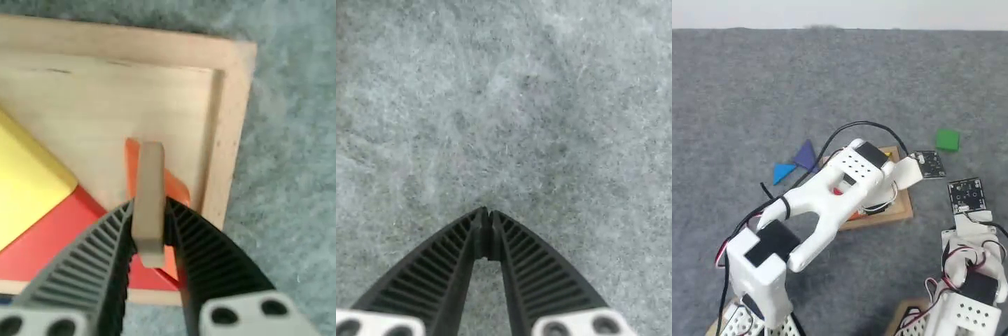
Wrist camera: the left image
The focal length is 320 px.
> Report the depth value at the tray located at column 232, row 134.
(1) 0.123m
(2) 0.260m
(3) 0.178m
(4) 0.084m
1
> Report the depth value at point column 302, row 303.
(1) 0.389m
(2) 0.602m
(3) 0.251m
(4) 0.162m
4
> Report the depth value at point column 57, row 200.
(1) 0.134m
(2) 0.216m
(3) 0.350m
1
